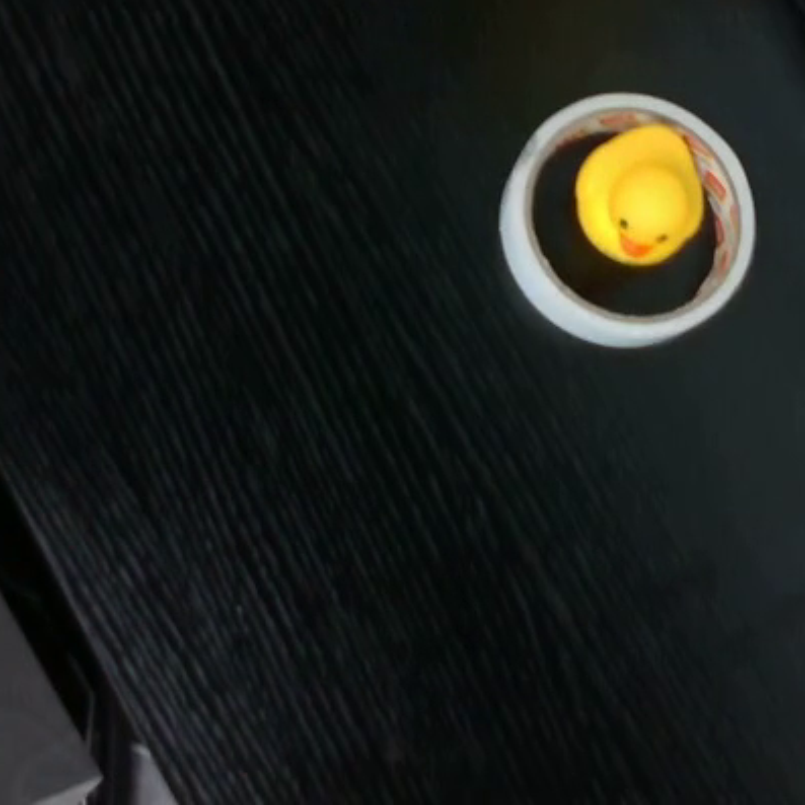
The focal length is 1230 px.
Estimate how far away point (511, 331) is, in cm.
45.6
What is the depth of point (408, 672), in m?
0.426
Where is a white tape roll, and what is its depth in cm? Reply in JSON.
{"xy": [621, 110], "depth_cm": 46.6}
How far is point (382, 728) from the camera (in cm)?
42.0
